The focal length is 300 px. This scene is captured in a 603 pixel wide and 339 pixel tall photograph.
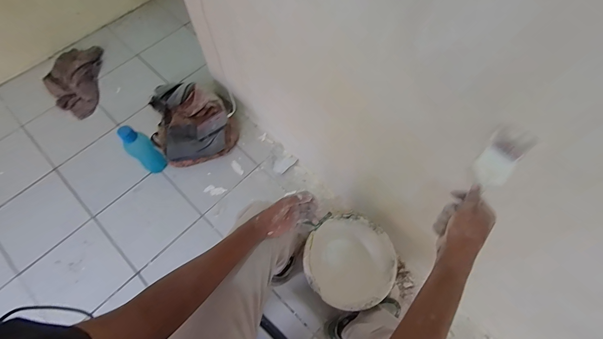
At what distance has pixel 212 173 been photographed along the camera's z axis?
128.8cm

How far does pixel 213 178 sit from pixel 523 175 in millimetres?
1239

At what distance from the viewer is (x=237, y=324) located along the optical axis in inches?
21.54

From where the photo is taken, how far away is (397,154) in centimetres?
121.0

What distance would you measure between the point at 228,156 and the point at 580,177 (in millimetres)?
1320

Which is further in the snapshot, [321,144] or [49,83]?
[49,83]

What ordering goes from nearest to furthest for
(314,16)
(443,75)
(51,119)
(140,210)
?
(314,16), (443,75), (140,210), (51,119)

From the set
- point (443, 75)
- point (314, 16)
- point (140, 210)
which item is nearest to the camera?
point (314, 16)

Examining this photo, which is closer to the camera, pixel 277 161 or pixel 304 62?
pixel 304 62

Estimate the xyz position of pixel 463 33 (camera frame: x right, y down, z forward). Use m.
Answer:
(0.545, -0.459, 0.997)

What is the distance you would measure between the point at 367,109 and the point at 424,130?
238 mm

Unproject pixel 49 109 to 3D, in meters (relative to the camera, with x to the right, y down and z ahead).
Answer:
(-1.224, -0.291, 1.441)

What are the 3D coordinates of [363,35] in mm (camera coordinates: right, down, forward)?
(221, -478, 1057)

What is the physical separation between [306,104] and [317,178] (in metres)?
0.32

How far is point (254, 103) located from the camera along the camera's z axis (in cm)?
119.7

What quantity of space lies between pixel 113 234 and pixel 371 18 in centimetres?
126.6

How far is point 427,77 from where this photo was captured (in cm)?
110.5

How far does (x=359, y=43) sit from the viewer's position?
3.525 ft

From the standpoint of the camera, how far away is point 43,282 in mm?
1124

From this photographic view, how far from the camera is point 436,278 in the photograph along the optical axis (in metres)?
0.38

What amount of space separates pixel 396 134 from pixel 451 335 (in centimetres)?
75.5

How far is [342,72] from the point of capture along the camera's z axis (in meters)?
1.14

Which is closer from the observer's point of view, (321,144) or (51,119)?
(321,144)
